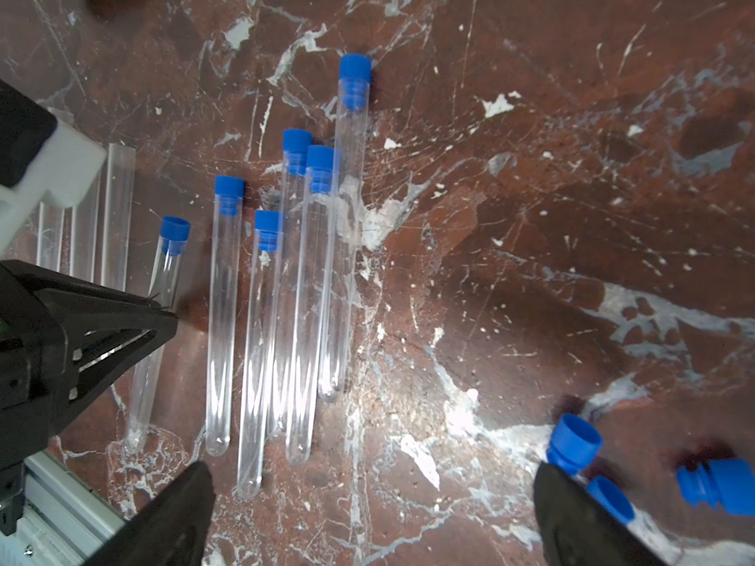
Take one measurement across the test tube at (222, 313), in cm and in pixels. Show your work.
Actual size ≈ 16.5 cm
Endpoints: (216, 455), (229, 176)
Size in the image = √((229 − 216)² + (455 − 176)²) = 279 px
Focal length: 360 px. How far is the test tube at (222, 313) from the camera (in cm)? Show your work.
Depth = focal length × actual size / size in the image = 360 × 16.5 / 279 = 21.3 cm
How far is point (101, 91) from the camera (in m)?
0.26
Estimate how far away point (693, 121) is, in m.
0.13
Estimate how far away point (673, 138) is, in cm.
13.1
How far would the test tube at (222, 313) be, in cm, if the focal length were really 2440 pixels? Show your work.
Depth = focal length × actual size / size in the image = 2440 × 16.5 / 279 = 144.3 cm
